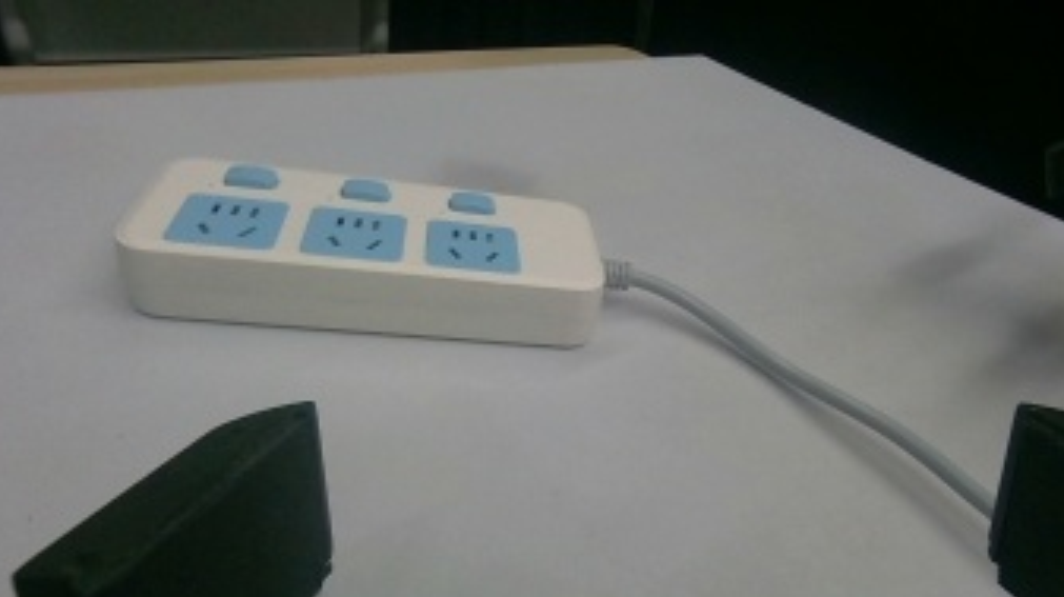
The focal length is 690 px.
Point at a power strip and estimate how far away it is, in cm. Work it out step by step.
Position in the image: (355, 251)
Edge pixels: (117, 233), (602, 269)
Size in the image = √((602 - 117)² + (269 - 233)²) = 486 px
Actual size ≈ 16.4 cm
Depth = focal length · actual size / size in the image = 690 · 16.4 / 486 = 23.3 cm
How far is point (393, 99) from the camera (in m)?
0.424
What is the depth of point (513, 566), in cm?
18.7
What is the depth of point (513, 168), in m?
0.384
